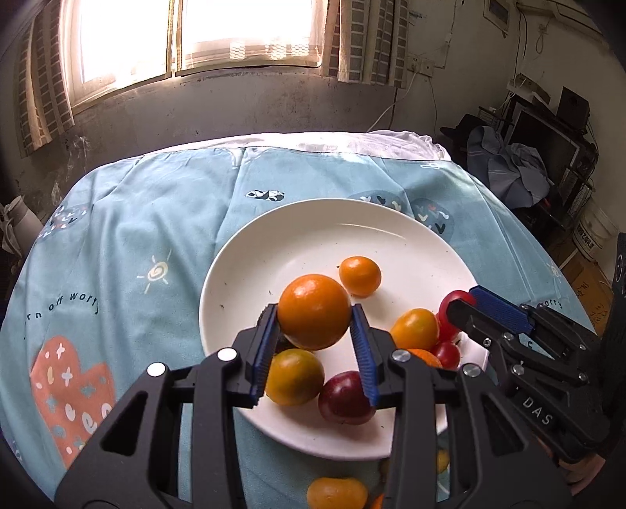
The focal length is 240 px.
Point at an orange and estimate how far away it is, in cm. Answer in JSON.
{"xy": [313, 304], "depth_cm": 10.6}
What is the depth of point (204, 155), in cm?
38.8
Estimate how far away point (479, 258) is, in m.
0.252
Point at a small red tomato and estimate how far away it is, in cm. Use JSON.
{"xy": [448, 354], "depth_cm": 15.2}
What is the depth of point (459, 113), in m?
0.973
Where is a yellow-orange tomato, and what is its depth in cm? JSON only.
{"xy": [416, 329], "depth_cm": 16.3}
